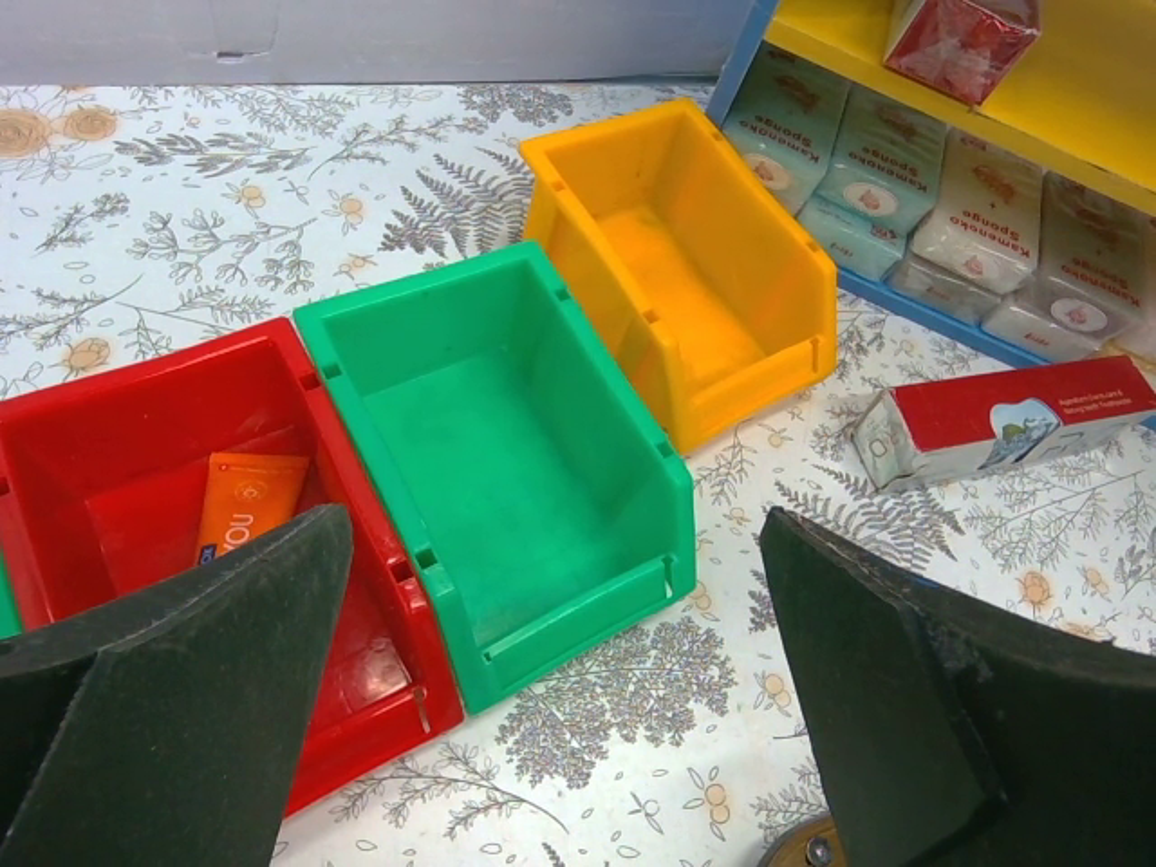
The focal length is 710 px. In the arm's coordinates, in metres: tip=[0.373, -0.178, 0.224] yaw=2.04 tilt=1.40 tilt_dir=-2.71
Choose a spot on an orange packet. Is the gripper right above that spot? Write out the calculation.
Orange packet: at (255, 488)
Going straight down, the gripper lands at: (474, 669)
Offset right in the picture: about -0.104 m
Offset up in the picture: about 0.084 m
Picture right, in the arm's axes = (cos(yaw), sin(yaw)) = (cos(2.04), sin(2.04)) = (-0.452, 0.892)
Picture up, in the arm's axes = (-sin(yaw), cos(yaw)) = (-0.892, -0.452)
Move = offset right * picture right + offset up * picture up = -0.104 * (-0.452, 0.892) + 0.084 * (-0.892, -0.452) = (-0.028, -0.131) m
New position = tip + move = (0.373, -0.178) + (-0.028, -0.131) = (0.345, -0.309) m
Length of the move = sqrt((-0.028)^2 + (-0.131)^2) = 0.134 m
Lined up (within 0.02 m)? 0.134 >= 0.02, so no
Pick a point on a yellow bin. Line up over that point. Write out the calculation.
Yellow bin: at (705, 288)
Going straight down, the gripper lands at: (474, 669)
Offset right in the picture: about 0.134 m
Offset up in the picture: about 0.251 m
Picture right, in the arm's axes = (cos(yaw), sin(yaw)) = (cos(2.04), sin(2.04)) = (-0.452, 0.892)
Picture up, in the arm's axes = (-sin(yaw), cos(yaw)) = (-0.892, -0.452)
Move = offset right * picture right + offset up * picture up = 0.134 * (-0.452, 0.892) + 0.251 * (-0.892, -0.452) = (-0.284, 0.006) m
New position = tip + move = (0.373, -0.178) + (-0.284, 0.006) = (0.089, -0.172) m
Length of the move = sqrt((-0.284)^2 + 0.006^2) = 0.284 m
Lined up before the move (within 0.02 m)? 0.284 >= 0.02, so no
